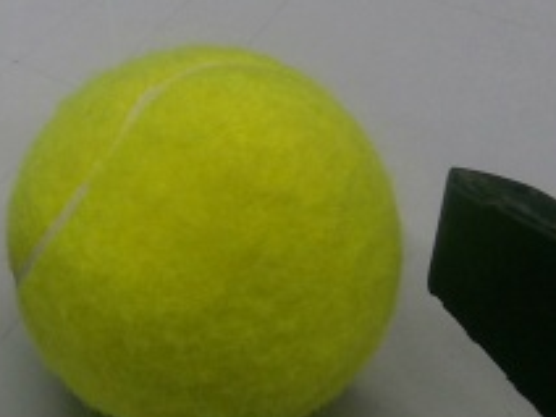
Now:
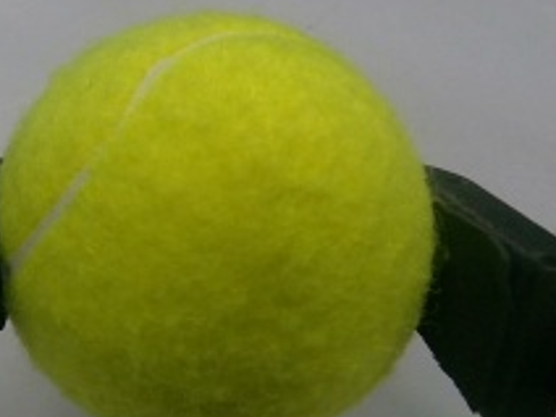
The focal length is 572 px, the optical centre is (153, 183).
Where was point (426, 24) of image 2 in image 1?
[362, 98]
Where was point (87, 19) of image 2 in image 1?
out of view
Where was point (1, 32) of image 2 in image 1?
out of view
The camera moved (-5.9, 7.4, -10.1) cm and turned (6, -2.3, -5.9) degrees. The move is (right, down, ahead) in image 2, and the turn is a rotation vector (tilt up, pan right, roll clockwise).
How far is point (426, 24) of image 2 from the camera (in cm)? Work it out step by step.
Same point in image 1: (362, 98)
Lens distortion: small
Corrected for the turn = (362, 98) rotated by (-6, 2.3, 5.9) degrees = (391, 181)
Shift in y = 181 - 24 = 157 px
Pixels from centre = 181 - 183 = -2 px
Depth = (focal length * move down - pixels from centre * move ahead) / shift = (572 * 7.4 - (-2) * (-10.1)) / 157 = (4232.8 - 20.2) / 157 = 4212.6 / 157 = 26.8 cm
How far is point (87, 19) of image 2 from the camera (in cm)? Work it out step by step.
Same point in image 1: out of view, so can't triangulate
Depth by eye ~ 26.6 cm
